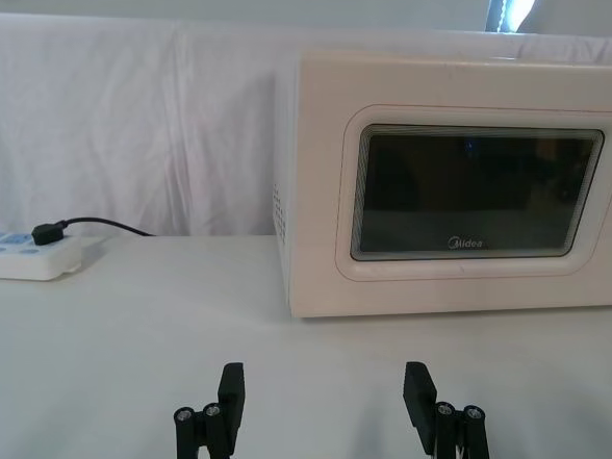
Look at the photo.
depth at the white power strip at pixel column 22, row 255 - 46 centimeters
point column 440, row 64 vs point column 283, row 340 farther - point column 283, row 340
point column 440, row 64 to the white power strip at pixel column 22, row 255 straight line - 48 centimeters
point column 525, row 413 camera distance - 31 centimeters
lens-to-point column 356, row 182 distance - 36 centimeters
